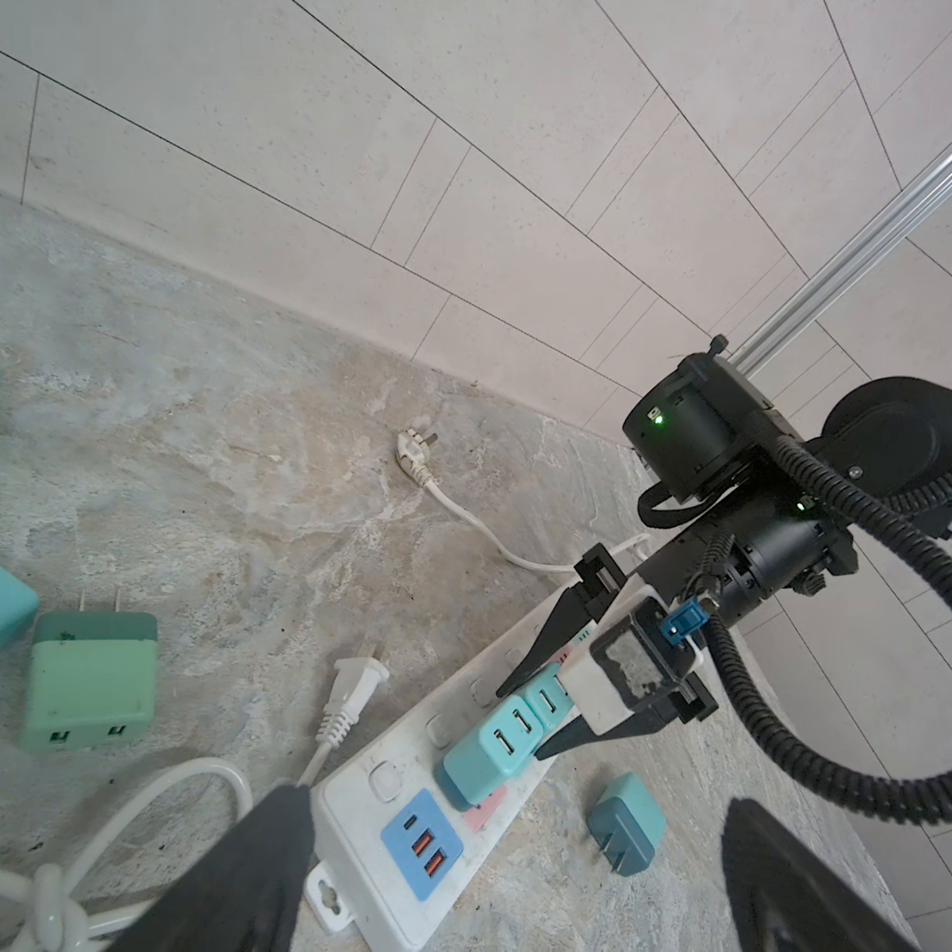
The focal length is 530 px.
The white power strip: nearer than 7.4 cm to the end effector's fingertips? No
